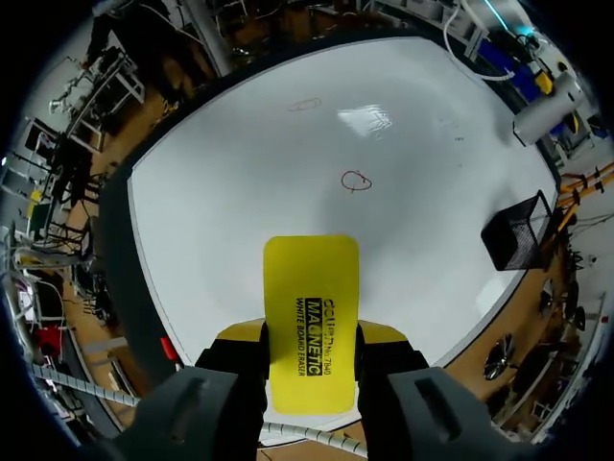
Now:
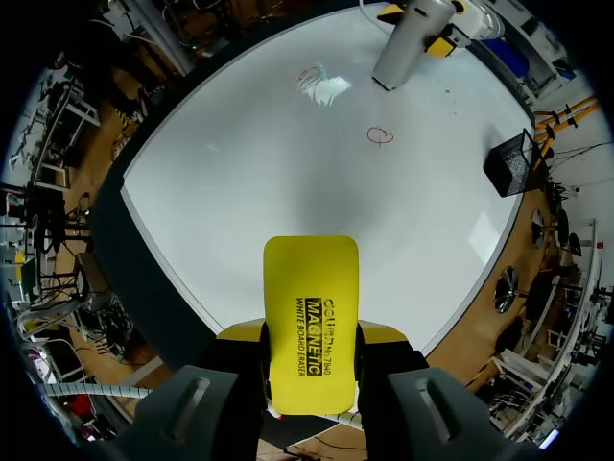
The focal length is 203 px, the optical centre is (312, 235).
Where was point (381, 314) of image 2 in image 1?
hidden
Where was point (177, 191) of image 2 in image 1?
[164, 197]
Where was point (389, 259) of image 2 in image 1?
hidden
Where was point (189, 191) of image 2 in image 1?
[173, 200]
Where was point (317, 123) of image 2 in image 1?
[293, 159]
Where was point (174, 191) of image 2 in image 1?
[163, 196]
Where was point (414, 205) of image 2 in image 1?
[375, 265]
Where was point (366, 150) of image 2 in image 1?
[335, 195]
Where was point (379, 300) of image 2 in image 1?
hidden
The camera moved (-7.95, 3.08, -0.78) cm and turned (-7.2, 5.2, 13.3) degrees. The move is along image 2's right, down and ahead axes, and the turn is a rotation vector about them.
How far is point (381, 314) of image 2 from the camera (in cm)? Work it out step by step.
In image 1: hidden, so can't triangulate
Depth ≈ 23.6 cm
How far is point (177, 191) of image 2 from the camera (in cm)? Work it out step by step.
In image 1: (164, 197)
Lens distortion: too large to triangulate
Depth ≈ 24.6 cm
